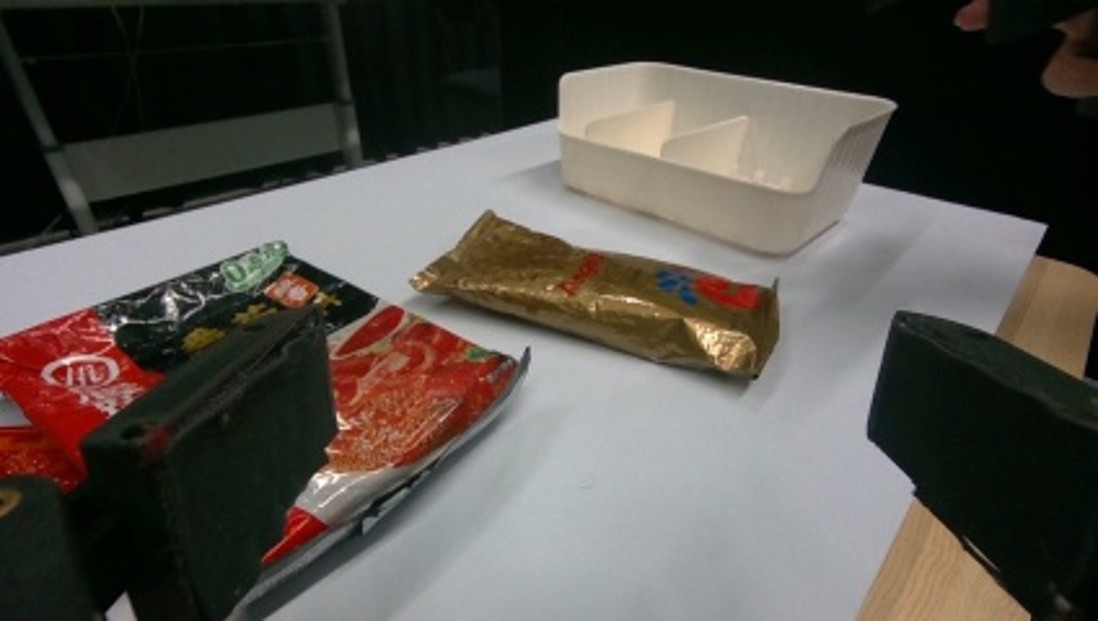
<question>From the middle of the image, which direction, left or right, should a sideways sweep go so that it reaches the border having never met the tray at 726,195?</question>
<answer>left</answer>
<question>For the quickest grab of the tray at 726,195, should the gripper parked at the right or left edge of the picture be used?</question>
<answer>right</answer>
